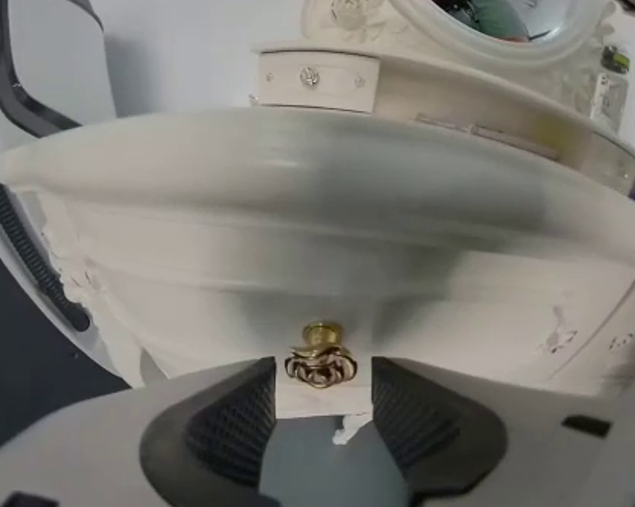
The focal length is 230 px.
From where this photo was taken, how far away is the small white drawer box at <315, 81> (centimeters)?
27.2 cm
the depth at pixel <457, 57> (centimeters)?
28.7 cm
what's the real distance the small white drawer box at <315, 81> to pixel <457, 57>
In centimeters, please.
27.0 cm
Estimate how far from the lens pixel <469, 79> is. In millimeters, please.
241 mm
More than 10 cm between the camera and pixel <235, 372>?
nope
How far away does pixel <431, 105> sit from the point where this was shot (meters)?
0.304 m
